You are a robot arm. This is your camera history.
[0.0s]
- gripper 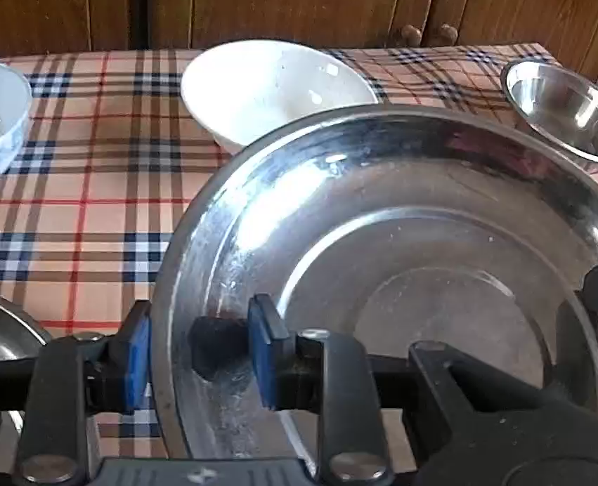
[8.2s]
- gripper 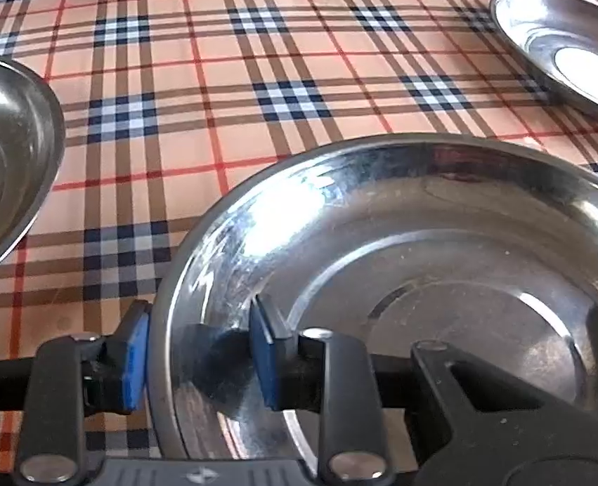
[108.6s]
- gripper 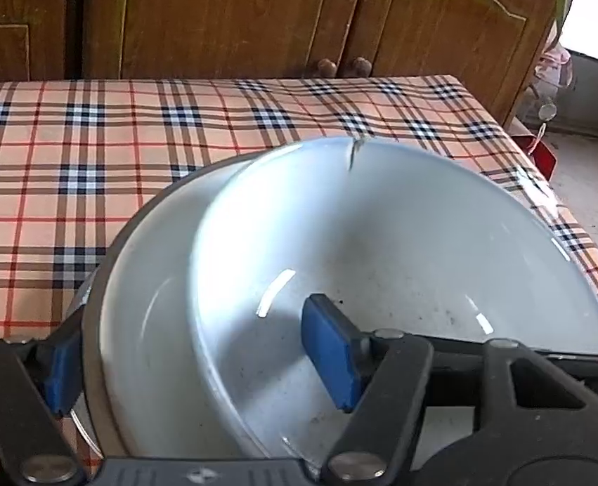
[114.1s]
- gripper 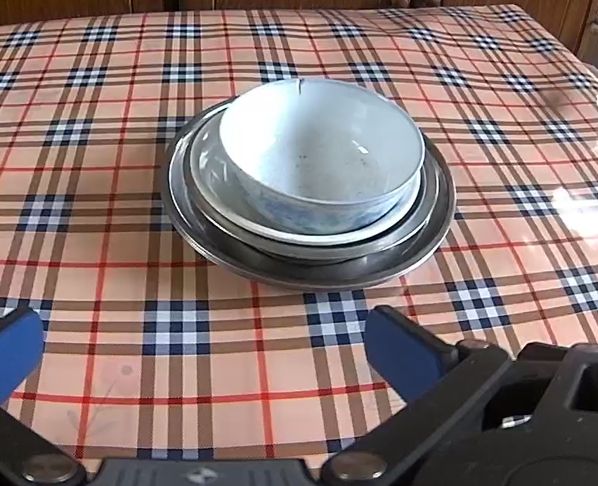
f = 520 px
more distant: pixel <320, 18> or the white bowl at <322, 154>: Pixel <320, 18>
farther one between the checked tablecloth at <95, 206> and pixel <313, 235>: The checked tablecloth at <95, 206>
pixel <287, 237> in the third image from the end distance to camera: 0.195 meters
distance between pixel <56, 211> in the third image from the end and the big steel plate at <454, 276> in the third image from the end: 0.190 meters
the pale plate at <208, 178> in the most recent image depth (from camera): 0.332 meters
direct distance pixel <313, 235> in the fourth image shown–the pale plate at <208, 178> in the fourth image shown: 0.081 meters
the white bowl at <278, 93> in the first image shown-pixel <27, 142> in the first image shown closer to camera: Pixel <27, 142> in the first image shown
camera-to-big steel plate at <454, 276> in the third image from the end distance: 0.203 meters
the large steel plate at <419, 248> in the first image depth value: 0.209 meters
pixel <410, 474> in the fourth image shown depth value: 0.068 meters
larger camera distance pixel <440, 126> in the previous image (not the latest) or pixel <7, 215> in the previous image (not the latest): Pixel <440, 126> in the previous image (not the latest)
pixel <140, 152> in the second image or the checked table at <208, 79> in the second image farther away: The checked table at <208, 79> in the second image
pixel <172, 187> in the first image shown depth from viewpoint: 0.378 meters
